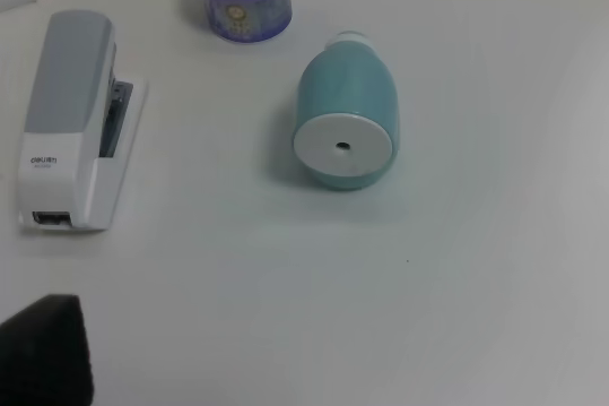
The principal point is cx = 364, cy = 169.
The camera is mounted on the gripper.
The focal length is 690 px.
How far and in which direction is the sharpener from the gripper's fingertips? Give it as x, y, z in m using camera axes x forward, y left, z up.
0.268, 0.013, 0.059
Please state where the stapler is relative to the camera as three numbers (x, y, z) in m, using axes x forward, y left, z up.
0.391, 0.161, 0.029
